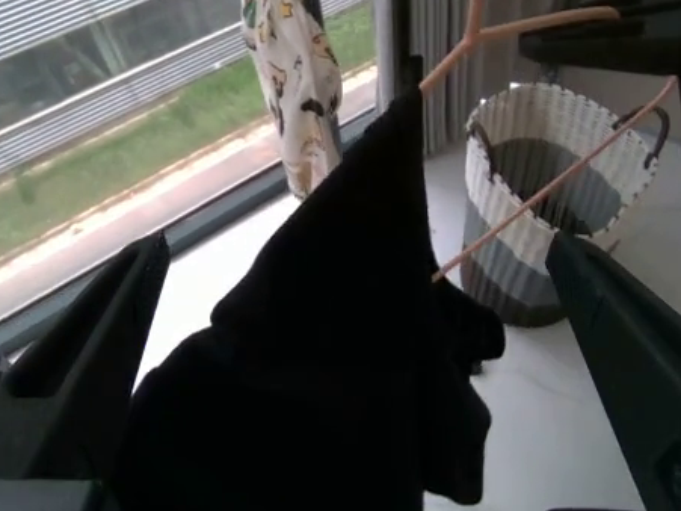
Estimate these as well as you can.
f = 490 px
What's the depth to point (x=529, y=473)? Answer: Maybe 1.03 metres.
camera to point (x=206, y=74) distance pls Answer: Approximately 1.39 metres.
Let me know the depth of point (x=526, y=173). Answer: Estimated at 1.35 metres.
